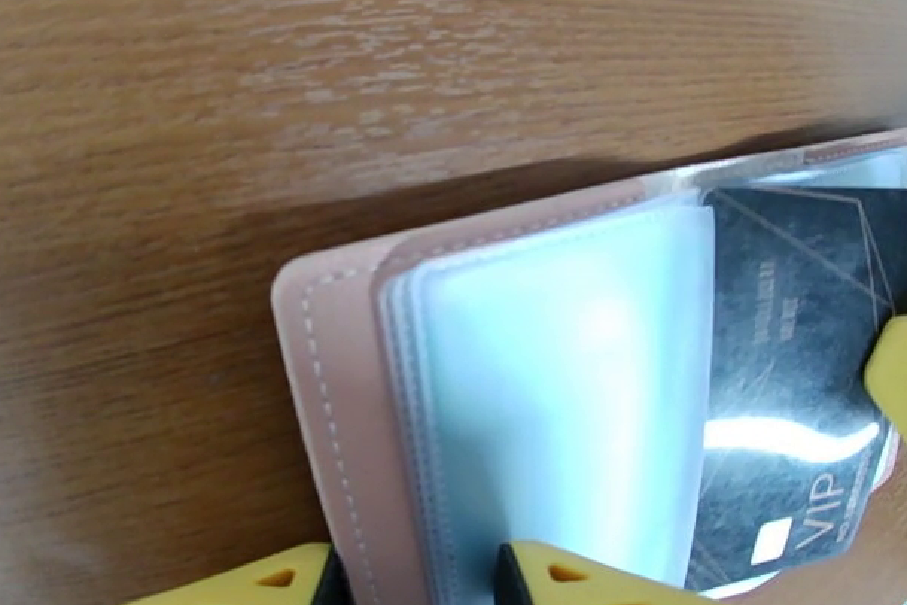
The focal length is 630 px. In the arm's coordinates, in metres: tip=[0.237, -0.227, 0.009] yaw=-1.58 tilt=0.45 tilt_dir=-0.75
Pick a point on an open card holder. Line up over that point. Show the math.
Open card holder: pixel (326, 374)
Spot straight below the gripper: (443, 556)
Gap right in the image ≈ -0.017 m
Gap up in the image ≈ 0.034 m
Image right, in the arm's axes = (cos(yaw), sin(yaw)) = (cos(-1.58), sin(-1.58)) = (-0.009, -1.000)
Image up, in the arm's axes = (-sin(yaw), cos(yaw)) = (1.000, -0.009)
Move = gap right · image right + gap up · image up = -0.017 · (-0.009, -1.000) + 0.034 · (1.000, -0.009) = (0.034, 0.017) m
Goal = tip + move = (0.237, -0.227) + (0.034, 0.017) = (0.271, -0.210) m
Distance to move = √(0.034² + 0.017²) = 0.038 m
Lined up before the move (within 0.02 m)? 0.038 ≥ 0.02, so no
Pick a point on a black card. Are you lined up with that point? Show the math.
Black card: pixel (796, 352)
Spot straight below the gripper: (443, 556)
Gap right in the image ≈ 0.064 m
Gap up in the image ≈ 0.029 m
Image right, in the arm's axes = (cos(yaw), sin(yaw)) = (cos(-1.58), sin(-1.58)) = (-0.009, -1.000)
Image up, in the arm's axes = (-sin(yaw), cos(yaw)) = (1.000, -0.009)
Move = gap right · image right + gap up · image up = 0.064 · (-0.009, -1.000) + 0.029 · (1.000, -0.009) = (0.028, -0.064) m
Goal = tip + move = (0.237, -0.227) + (0.028, -0.064) = (0.265, -0.291) m
Distance to move = √(0.028² + (-0.064)²) = 0.070 m
Lined up (within 0.02 m)? 0.070 ≥ 0.02, so no
